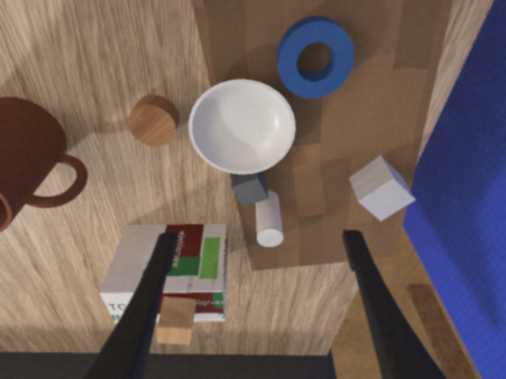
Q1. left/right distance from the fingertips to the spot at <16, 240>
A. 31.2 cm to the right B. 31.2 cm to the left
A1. B

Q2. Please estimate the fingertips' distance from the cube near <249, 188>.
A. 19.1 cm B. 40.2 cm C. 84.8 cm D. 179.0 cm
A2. A

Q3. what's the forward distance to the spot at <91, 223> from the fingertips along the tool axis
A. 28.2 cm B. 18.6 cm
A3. B

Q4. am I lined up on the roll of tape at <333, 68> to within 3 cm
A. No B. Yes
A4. A

